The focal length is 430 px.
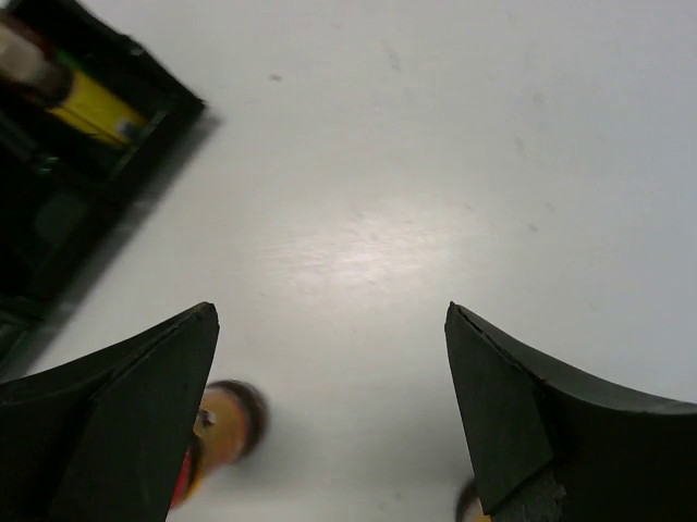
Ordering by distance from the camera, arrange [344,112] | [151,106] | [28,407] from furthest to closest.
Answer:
[151,106]
[344,112]
[28,407]

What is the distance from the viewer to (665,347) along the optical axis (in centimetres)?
31.0

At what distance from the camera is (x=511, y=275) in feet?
1.106

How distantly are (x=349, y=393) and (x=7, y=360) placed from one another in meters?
0.310

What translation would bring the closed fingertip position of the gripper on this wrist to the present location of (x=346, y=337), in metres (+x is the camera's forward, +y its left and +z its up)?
(0.205, -0.005, -0.042)

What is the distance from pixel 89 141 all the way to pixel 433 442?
0.427 metres

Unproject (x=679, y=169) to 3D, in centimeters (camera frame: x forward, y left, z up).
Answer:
(32.5, -25.5, 7.6)

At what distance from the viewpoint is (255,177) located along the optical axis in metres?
0.389

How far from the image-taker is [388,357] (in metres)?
0.346

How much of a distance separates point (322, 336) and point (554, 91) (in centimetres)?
28.1

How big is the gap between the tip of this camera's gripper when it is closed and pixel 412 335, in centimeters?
20.7

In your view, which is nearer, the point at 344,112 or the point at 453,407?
the point at 453,407

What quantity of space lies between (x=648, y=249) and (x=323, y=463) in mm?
304

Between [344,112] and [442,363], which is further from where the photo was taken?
[344,112]

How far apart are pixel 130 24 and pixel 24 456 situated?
50.1 cm

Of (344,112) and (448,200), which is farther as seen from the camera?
(344,112)

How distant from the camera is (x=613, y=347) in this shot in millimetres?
317

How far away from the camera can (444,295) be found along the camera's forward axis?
13.56 inches

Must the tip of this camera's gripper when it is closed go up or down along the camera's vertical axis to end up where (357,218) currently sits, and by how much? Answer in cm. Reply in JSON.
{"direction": "up", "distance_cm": 5.9}

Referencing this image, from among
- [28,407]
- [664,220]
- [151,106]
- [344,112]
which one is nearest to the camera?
[28,407]

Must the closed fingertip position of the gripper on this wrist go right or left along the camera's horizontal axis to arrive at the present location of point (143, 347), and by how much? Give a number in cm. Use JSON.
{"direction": "left", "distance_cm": 4.2}

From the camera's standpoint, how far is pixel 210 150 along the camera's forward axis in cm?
40.1

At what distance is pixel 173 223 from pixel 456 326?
334 mm

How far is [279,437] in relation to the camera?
1.159 feet

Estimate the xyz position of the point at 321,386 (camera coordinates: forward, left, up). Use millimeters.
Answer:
(353, 22, -99)

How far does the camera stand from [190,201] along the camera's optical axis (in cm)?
39.7

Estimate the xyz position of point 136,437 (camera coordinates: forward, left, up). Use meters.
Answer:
(0.093, 0.047, -0.038)
